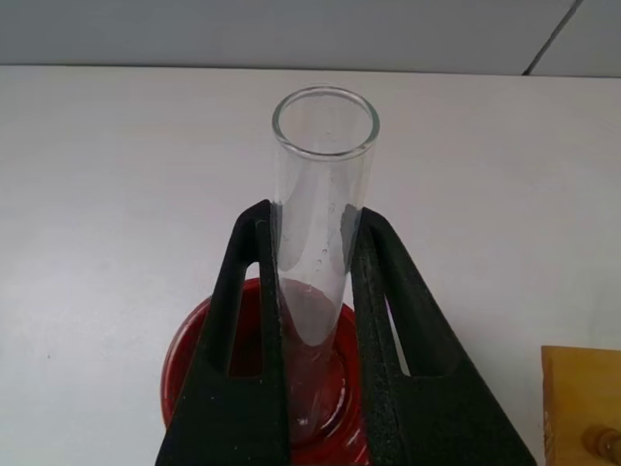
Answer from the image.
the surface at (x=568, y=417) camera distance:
256 millimeters.
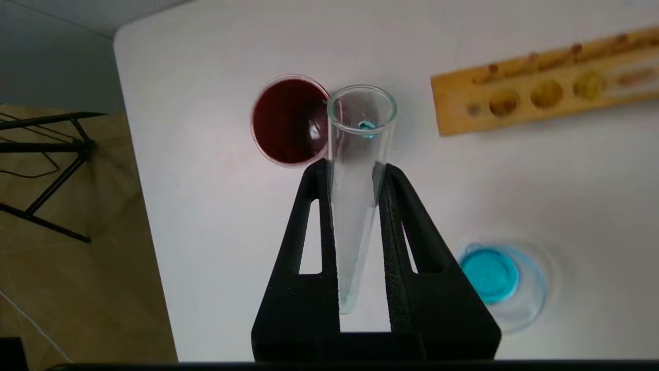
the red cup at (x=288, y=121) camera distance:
376 millimeters.
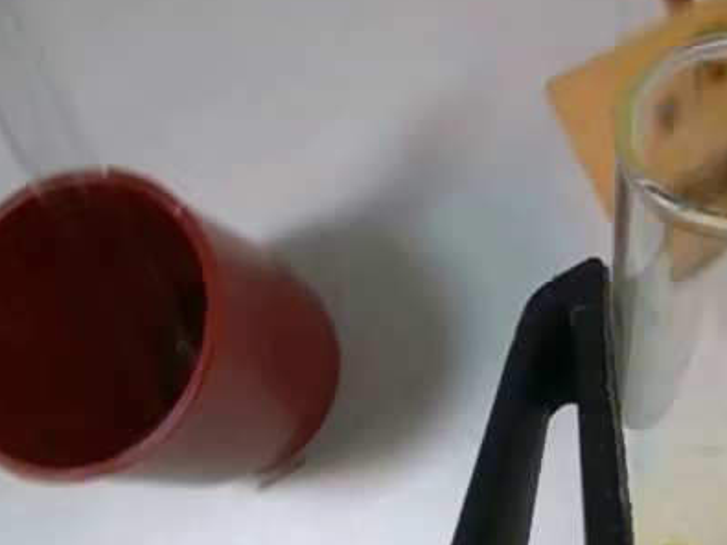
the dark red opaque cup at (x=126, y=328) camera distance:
395 millimeters.
